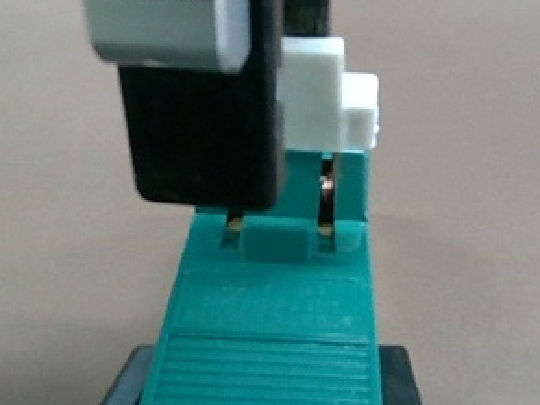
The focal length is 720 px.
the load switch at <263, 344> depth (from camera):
14.1 cm
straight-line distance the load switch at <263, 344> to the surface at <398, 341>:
5.7 cm
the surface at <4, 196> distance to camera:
25.6 cm
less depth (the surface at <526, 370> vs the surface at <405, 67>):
The surface at <526, 370>
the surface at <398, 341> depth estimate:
18.6 cm
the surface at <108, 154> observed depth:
28.0 cm
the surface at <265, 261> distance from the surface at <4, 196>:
13.2 cm
